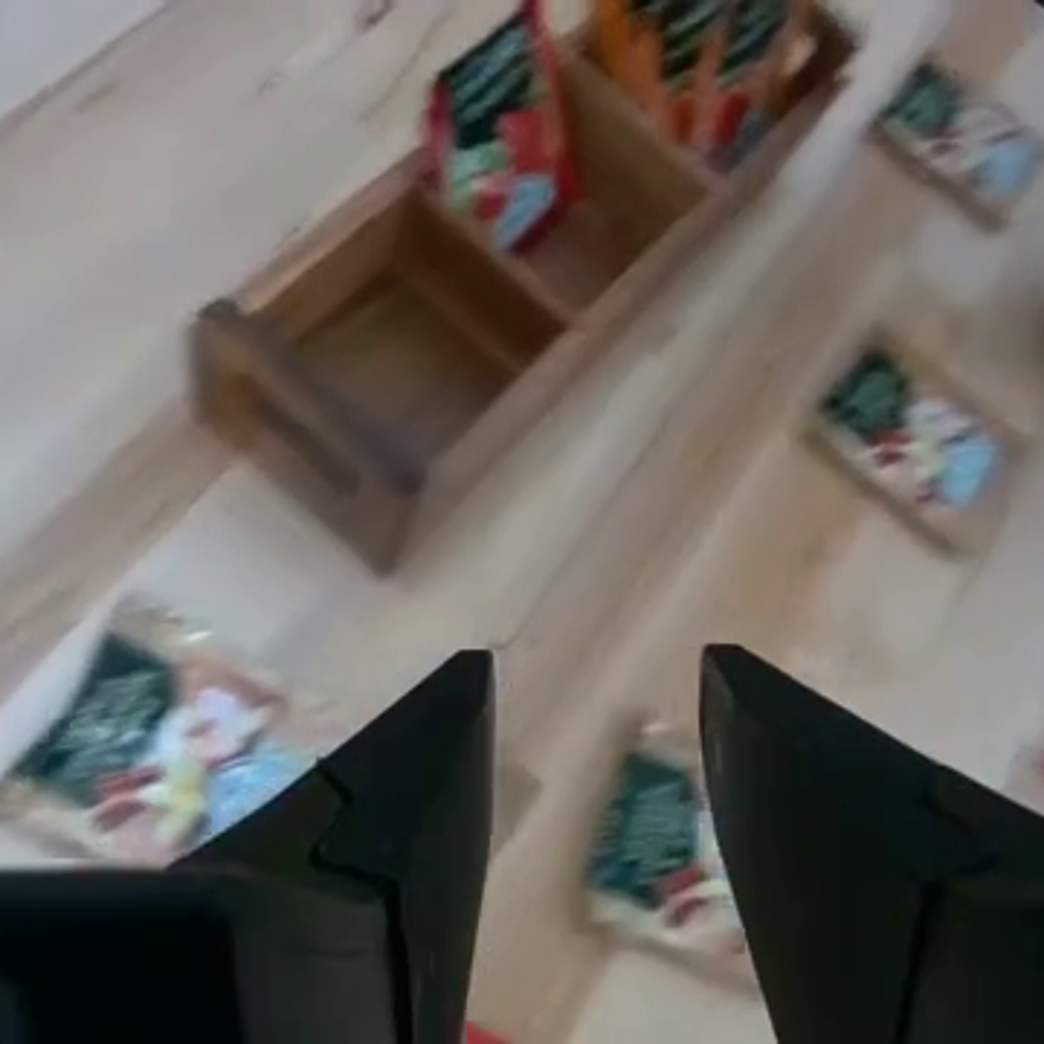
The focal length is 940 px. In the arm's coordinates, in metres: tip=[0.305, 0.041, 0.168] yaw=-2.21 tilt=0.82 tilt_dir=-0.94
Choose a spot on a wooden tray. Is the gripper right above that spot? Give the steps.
Wooden tray: pixel (387, 358)
Spot straight below the gripper: (370, 848)
Offset right in the picture ≈ -0.007 m
Offset up in the picture ≈ 0.147 m
Picture right, in the arm's axes = (cos(yaw), sin(yaw)) = (cos(-2.21), sin(-2.21)) = (-0.597, -0.803)
Picture up, in the arm's axes = (-sin(yaw), cos(yaw)) = (0.803, -0.597)
Move = offset right * picture right + offset up * picture up = -0.007 * (-0.597, -0.803) + 0.147 * (0.803, -0.597) = (0.122, -0.082) m
New position = tip + move = (0.305, 0.041) + (0.122, -0.082) = (0.427, -0.041) m
Length of the move = sqrt(0.122^2 + (-0.082)^2) = 0.147 m
Lined up (within 0.02 m)? 0.147 >= 0.02, so no
